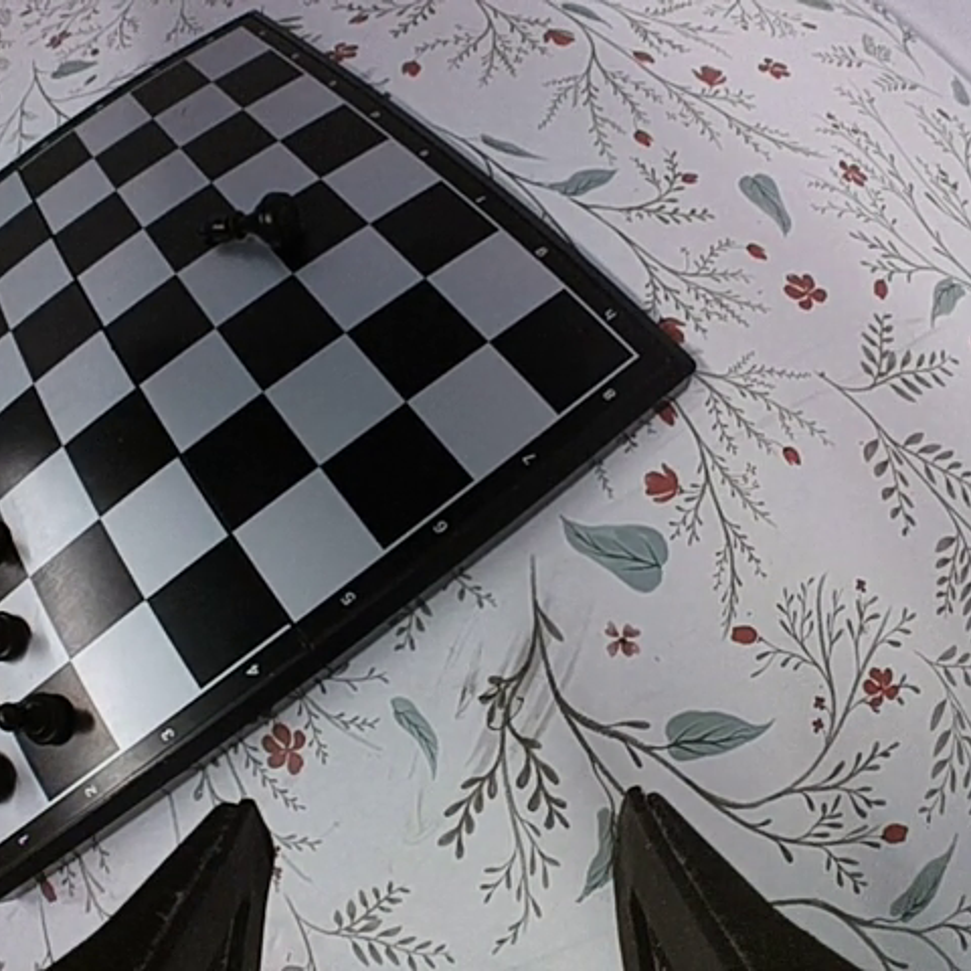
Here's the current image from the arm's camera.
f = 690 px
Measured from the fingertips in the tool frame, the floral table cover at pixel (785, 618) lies 11 centimeters to the right, 3 centimeters down and 9 centimeters forward.
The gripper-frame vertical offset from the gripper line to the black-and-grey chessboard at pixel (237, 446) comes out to 1 centimeter up.
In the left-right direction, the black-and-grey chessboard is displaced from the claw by 6 centimeters to the left.
